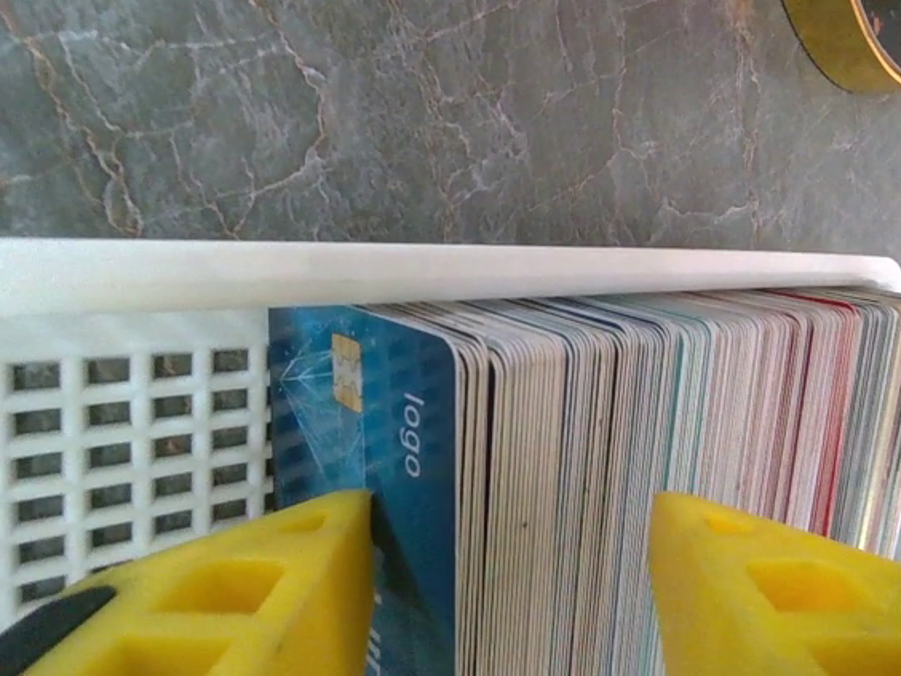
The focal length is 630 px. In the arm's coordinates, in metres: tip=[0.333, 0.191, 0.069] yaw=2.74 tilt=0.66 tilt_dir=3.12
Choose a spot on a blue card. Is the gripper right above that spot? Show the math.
Blue card: at (358, 389)
Going straight down, the gripper lands at: (518, 522)
Offset right in the picture ≈ -0.016 m
Offset up in the picture ≈ 0.020 m
Picture right, in the arm's axes = (cos(yaw), sin(yaw)) = (cos(2.74), sin(2.74)) = (-0.920, 0.391)
Picture up, in the arm's axes = (-sin(yaw), cos(yaw)) = (-0.391, -0.920)
Move = offset right * picture right + offset up * picture up = -0.016 * (-0.920, 0.391) + 0.020 * (-0.391, -0.920) = (0.007, -0.025) m
New position = tip + move = (0.333, 0.191) + (0.007, -0.025) = (0.340, 0.166) m
Distance to move = sqrt(0.007^2 + (-0.025)^2) = 0.026 m
Lined up (within 0.02 m)? 0.026 >= 0.02, so no
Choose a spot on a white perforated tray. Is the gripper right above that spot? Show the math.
White perforated tray: at (142, 421)
Going straight down, the gripper lands at: (518, 522)
Offset right in the picture ≈ -0.043 m
Offset up in the picture ≈ 0.009 m
Picture right, in the arm's axes = (cos(yaw), sin(yaw)) = (cos(2.74), sin(2.74)) = (-0.920, 0.391)
Picture up, in the arm's axes = (-sin(yaw), cos(yaw)) = (-0.391, -0.920)
Move = offset right * picture right + offset up * picture up = -0.043 * (-0.920, 0.391) + 0.009 * (-0.391, -0.920) = (0.036, -0.025) m
New position = tip + move = (0.333, 0.191) + (0.036, -0.025) = (0.369, 0.166) m
Distance to move = sqrt(0.036^2 + (-0.025)^2) = 0.044 m
Lined up (within 0.02 m)? 0.044 >= 0.02, so no
